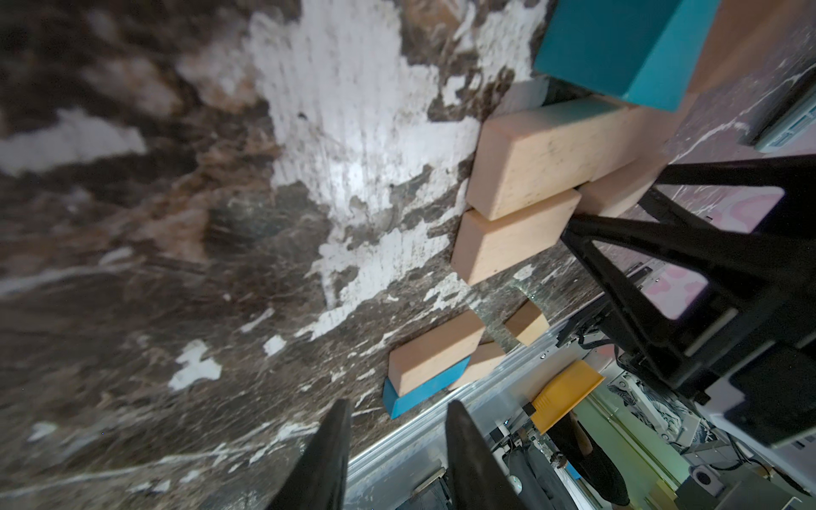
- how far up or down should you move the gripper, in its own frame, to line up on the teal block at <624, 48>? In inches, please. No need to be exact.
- up by 4 inches
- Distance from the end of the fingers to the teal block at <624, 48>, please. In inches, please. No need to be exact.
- around 4 inches
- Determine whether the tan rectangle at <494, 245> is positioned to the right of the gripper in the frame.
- yes
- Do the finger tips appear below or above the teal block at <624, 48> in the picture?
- below
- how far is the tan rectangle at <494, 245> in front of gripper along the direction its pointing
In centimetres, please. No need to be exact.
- around 4 centimetres
